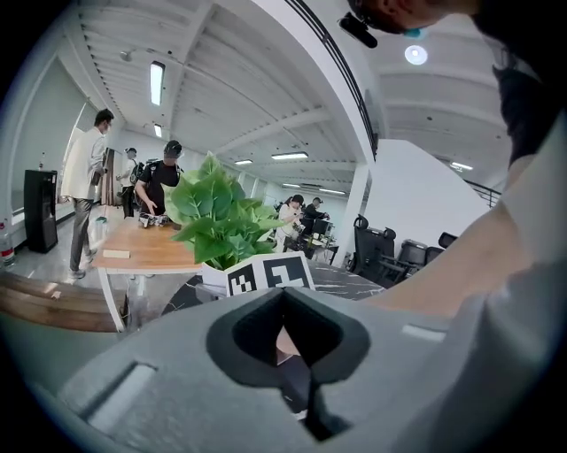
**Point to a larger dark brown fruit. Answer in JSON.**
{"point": null}

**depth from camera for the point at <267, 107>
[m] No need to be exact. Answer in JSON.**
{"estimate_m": 1.9}

